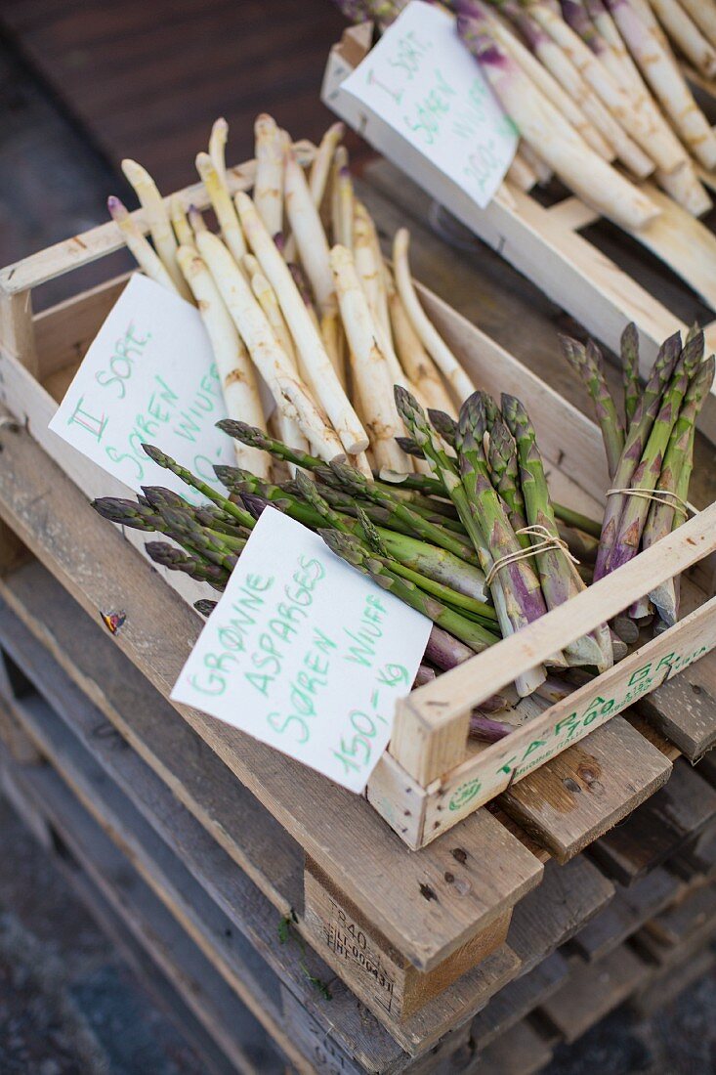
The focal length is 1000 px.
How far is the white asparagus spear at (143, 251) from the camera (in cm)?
234.2
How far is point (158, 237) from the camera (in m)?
2.391
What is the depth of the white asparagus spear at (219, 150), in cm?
243.9
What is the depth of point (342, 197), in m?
2.564
